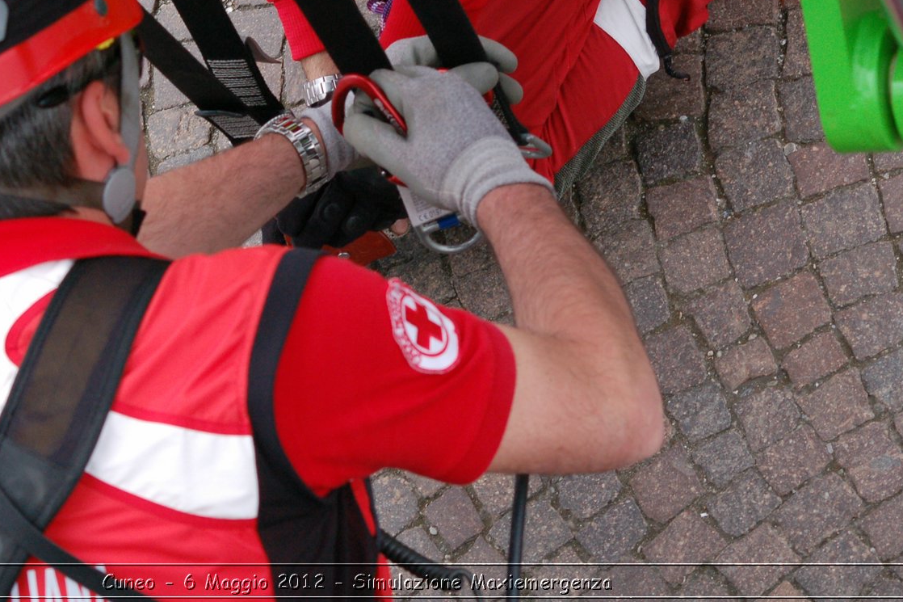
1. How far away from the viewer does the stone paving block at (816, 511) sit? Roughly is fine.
Close to 1.69 meters.
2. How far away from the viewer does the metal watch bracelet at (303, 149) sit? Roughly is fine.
Close to 1.57 meters.
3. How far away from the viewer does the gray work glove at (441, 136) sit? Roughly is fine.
Close to 1.37 meters.
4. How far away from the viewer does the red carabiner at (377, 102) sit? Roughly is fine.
Close to 1.44 meters.
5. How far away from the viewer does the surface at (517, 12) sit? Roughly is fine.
Close to 1.61 meters.
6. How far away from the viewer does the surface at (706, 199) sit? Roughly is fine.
Close to 1.86 meters.
